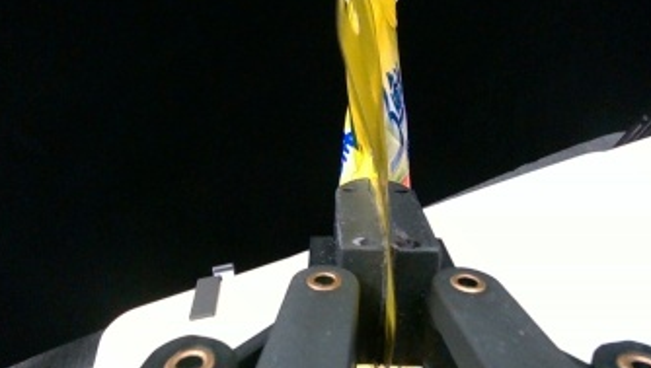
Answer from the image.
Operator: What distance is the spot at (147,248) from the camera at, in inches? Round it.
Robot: It's about 35 in away.
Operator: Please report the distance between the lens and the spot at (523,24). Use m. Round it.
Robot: Approximately 0.92 m.
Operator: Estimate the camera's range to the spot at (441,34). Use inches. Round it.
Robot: 34 in from the camera.
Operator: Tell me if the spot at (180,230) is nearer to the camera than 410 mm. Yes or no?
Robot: no
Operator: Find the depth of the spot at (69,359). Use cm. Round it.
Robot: 100 cm.
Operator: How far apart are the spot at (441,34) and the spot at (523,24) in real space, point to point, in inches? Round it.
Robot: It's about 8 in.
